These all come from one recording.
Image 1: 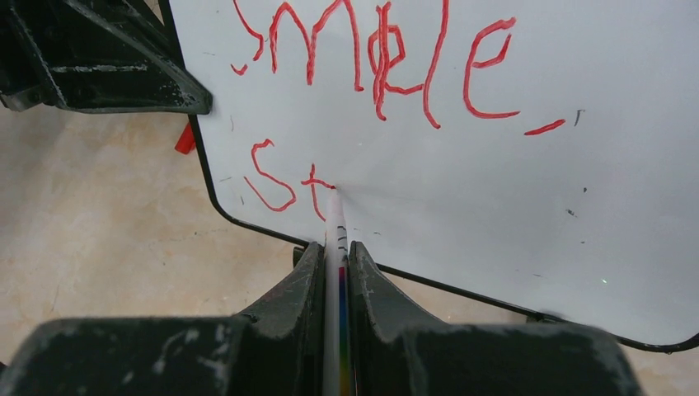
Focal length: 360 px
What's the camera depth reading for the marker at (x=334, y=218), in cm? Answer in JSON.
{"answer_cm": 16.8}

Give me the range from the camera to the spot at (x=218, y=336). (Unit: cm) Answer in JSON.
{"answer_cm": 3.3}

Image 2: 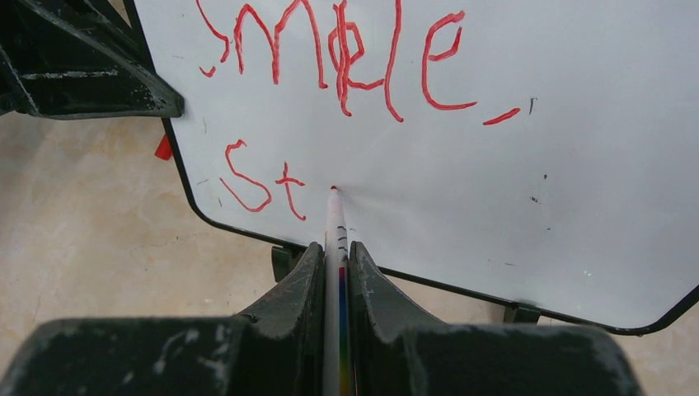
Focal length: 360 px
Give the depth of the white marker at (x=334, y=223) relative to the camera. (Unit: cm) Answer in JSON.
{"answer_cm": 15.7}

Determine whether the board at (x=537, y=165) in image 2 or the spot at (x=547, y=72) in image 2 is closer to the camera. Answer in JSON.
{"answer": "spot at (x=547, y=72) in image 2"}

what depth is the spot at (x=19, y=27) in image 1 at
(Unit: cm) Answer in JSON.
{"answer_cm": 16.9}

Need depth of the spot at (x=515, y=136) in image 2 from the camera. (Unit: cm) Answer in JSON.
{"answer_cm": 15.4}

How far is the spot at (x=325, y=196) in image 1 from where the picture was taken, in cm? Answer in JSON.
{"answer_cm": 21.3}

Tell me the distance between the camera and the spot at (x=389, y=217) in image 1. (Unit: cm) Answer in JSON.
{"answer_cm": 20.6}

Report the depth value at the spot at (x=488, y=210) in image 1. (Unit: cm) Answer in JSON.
{"answer_cm": 18.0}

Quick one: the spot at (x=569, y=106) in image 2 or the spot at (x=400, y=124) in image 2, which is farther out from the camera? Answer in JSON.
{"answer": "spot at (x=400, y=124) in image 2"}

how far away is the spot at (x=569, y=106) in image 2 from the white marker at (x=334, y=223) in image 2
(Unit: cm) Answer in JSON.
{"answer_cm": 10.6}

